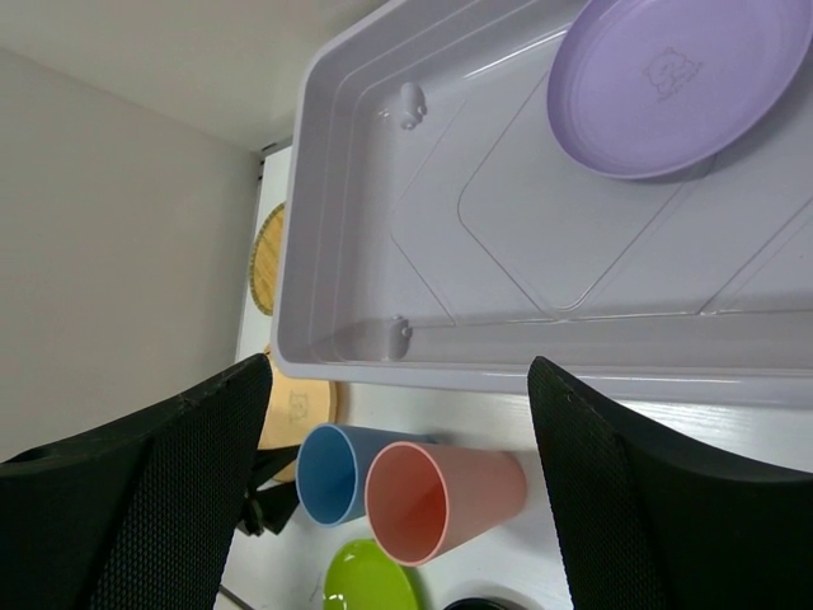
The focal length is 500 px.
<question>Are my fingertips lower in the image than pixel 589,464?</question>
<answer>No.</answer>
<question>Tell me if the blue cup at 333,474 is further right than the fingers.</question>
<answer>no</answer>
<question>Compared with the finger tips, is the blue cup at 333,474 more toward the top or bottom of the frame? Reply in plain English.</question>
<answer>The blue cup at 333,474 is closer to the bottom edge than the finger tips.</answer>
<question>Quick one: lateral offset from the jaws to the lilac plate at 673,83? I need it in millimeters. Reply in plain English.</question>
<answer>The off-center distance of the lilac plate at 673,83 from the gripper centerline is 214 millimeters to the right.</answer>
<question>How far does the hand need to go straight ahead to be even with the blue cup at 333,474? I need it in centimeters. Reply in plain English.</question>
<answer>The remaining forward travel before the fingers are even with the blue cup at 333,474 is 9.9 centimeters.</answer>
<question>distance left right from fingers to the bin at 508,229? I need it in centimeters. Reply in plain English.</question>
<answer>To line the gripper up with the bin at 508,229, it needs to move 9.4 centimeters to the right.</answer>
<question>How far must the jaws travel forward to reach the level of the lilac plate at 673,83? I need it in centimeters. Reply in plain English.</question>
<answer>The forward offset of the lilac plate at 673,83 from the gripper's fingertips along the tool axis is 31.8 centimeters.</answer>
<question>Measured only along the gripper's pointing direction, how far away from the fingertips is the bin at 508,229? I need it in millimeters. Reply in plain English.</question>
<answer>The forward distance from the fingertips along the approach axis to the bin at 508,229 is 293 millimeters.</answer>
